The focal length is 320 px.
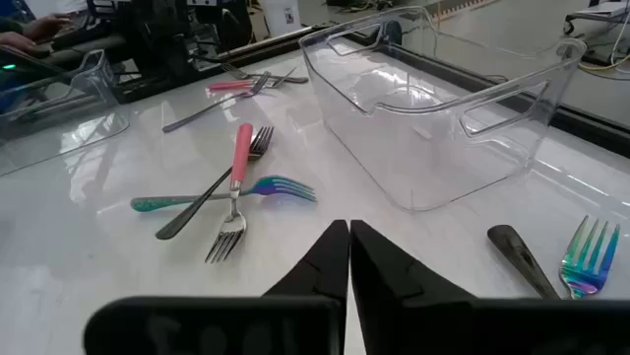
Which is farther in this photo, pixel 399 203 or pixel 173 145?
pixel 173 145

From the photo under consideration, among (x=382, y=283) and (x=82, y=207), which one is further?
(x=82, y=207)

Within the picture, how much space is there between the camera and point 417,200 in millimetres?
277

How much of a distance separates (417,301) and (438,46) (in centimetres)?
52.3

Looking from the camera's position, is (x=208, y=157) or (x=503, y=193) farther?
(x=208, y=157)

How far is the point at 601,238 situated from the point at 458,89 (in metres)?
0.275

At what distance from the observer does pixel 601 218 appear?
0.240 meters

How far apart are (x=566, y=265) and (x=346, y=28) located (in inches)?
13.17

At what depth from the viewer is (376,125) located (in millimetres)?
256

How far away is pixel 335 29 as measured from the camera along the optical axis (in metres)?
0.389

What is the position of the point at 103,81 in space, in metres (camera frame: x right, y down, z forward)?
(-0.411, -0.187, 0.605)

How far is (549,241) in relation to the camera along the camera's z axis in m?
0.232

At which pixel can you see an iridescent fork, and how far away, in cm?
(589,258), 21.4 cm

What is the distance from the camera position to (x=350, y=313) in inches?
8.52

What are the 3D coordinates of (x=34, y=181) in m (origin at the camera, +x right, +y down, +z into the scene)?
(-0.402, 0.004, 0.447)

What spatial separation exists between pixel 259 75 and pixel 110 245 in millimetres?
412

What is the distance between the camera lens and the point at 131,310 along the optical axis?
3.4 centimetres

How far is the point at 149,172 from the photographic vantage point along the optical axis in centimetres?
41.2

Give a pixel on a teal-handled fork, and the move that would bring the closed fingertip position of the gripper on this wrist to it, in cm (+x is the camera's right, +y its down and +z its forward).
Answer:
[220,195], offset (-11.1, -0.1, 22.0)
